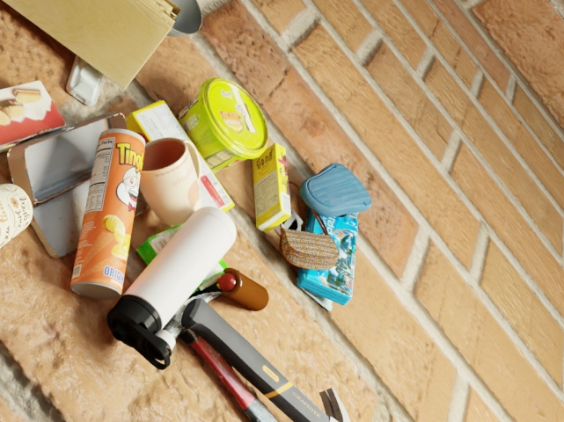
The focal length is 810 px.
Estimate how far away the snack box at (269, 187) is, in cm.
135.3
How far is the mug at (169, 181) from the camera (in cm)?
112.5
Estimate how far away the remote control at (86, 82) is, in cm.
121.1
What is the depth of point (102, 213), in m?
0.987
